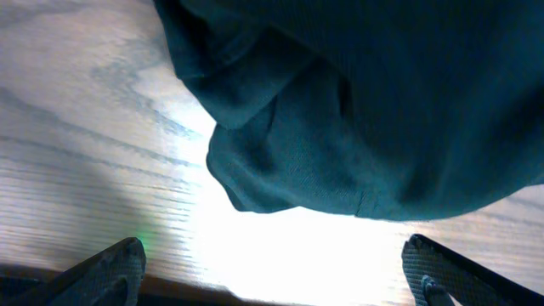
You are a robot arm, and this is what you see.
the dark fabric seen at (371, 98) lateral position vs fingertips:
right by 4.7 cm
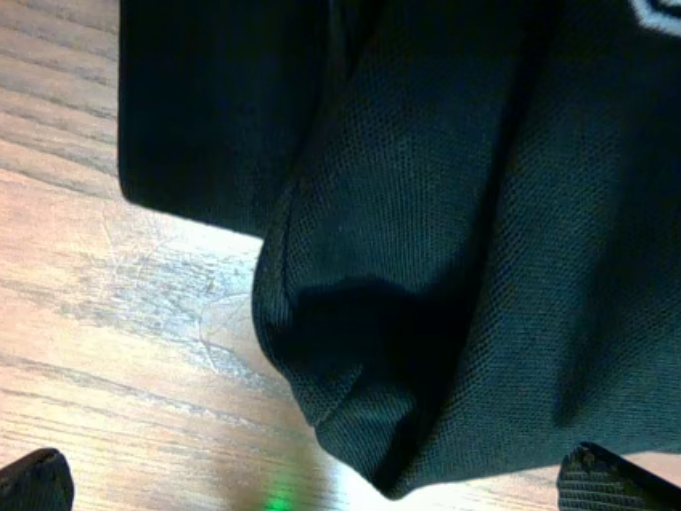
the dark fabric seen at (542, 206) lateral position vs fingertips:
right by 4.9 cm
